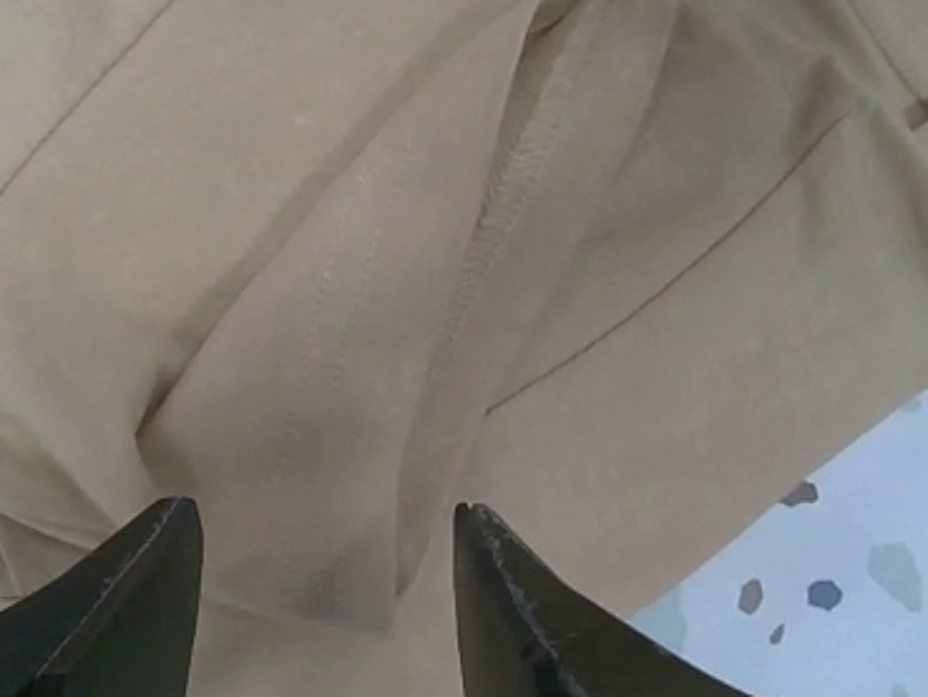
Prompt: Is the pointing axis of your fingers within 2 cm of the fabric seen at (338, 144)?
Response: Yes.

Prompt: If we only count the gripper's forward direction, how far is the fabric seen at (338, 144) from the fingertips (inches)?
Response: Estimated 3.3 in.

